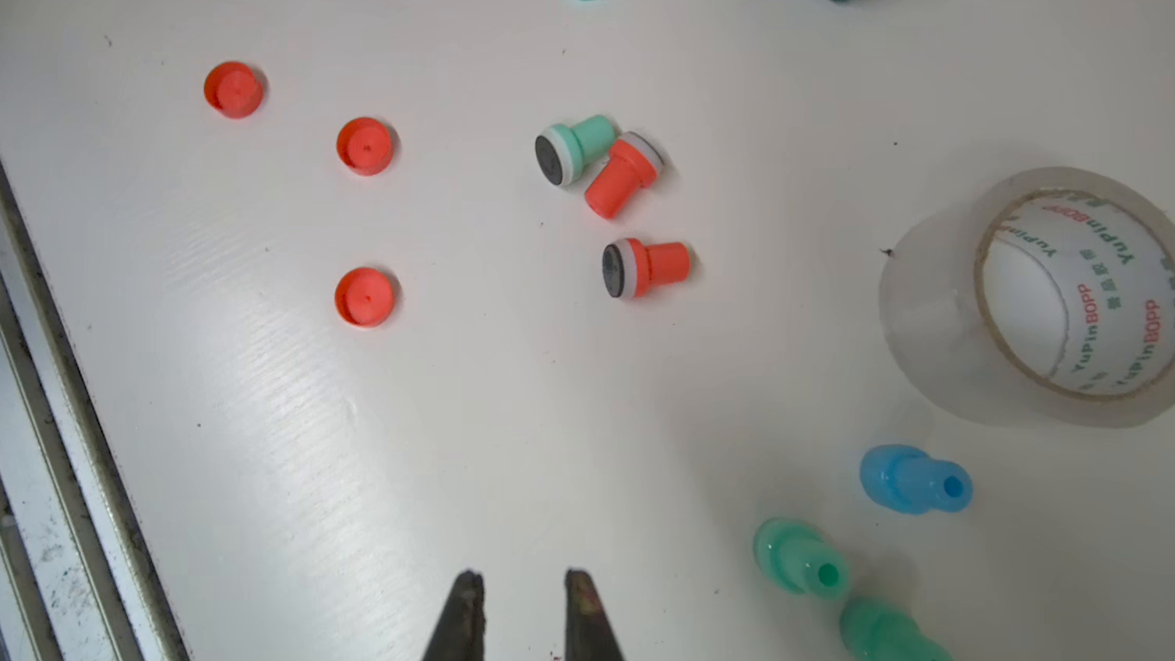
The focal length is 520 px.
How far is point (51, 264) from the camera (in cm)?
25.2
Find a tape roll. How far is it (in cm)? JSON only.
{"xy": [1044, 291], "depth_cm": 24.7}
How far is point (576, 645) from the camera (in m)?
0.078
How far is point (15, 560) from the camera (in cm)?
23.2
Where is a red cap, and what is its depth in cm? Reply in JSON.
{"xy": [234, 87], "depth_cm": 26.6}
